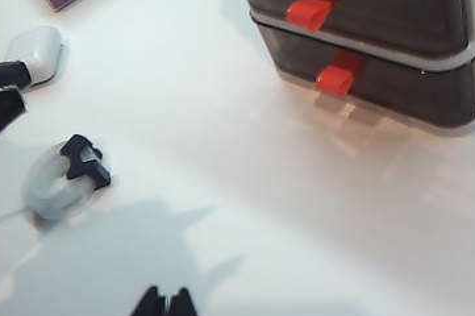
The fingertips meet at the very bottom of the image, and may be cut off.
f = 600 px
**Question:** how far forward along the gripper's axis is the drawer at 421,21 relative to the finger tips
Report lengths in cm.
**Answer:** Around 17.5 cm forward.

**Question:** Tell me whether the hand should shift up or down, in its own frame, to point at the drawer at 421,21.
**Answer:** The gripper should go down.

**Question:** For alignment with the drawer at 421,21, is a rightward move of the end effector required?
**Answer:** yes

